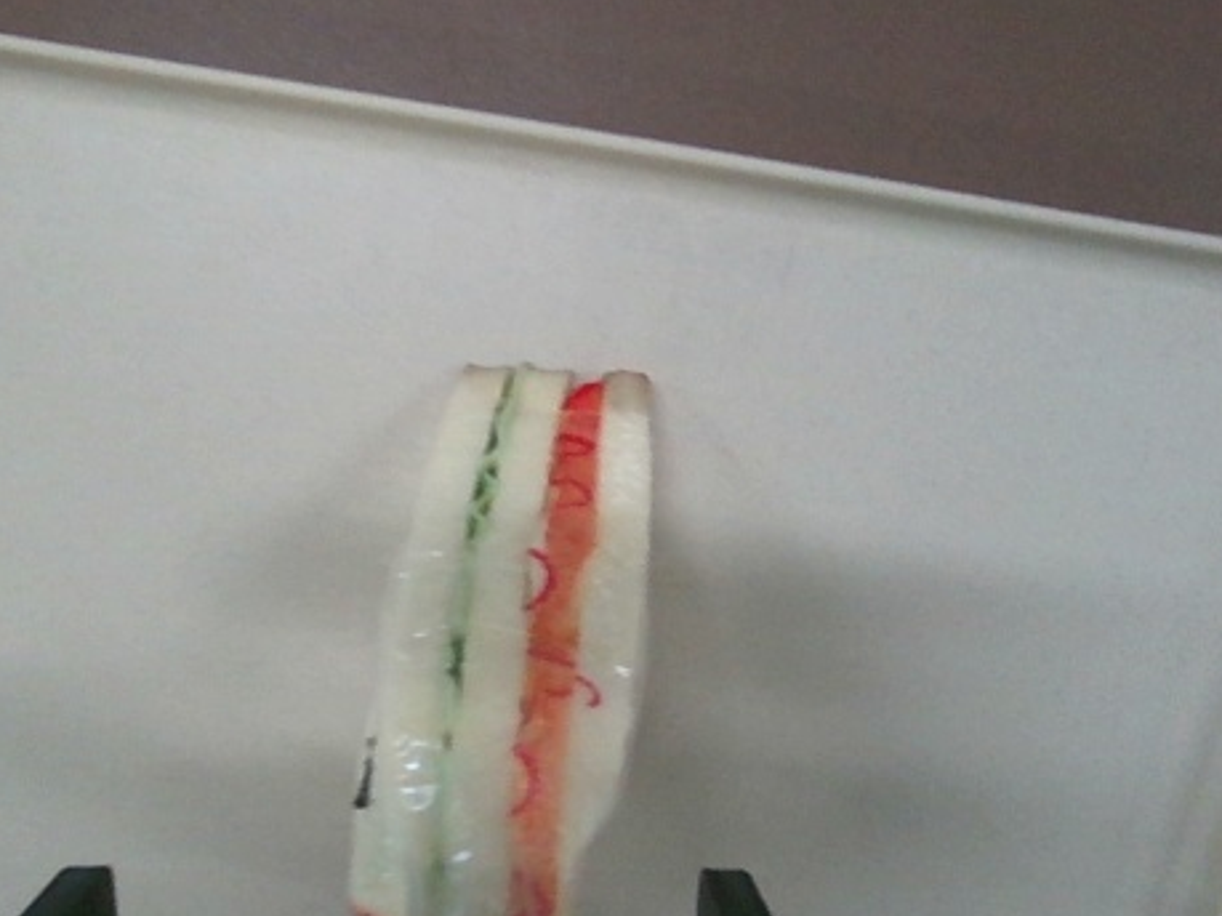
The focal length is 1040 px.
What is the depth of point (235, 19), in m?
0.244
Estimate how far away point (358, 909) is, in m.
0.217
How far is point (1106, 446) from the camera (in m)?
0.251
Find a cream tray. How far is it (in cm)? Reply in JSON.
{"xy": [115, 438], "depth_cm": 26.4}
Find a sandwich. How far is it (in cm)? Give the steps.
Pixel: (512, 704)
Edges: (374, 701), (632, 737)
Apparent size = √((632 − 374)² + (737 − 701)²) = 260 px
Physical size ≈ 5.3 cm
Depth = focal length × physical size / apparent size = 1040 × 5.3 / 260 = 21.2 cm
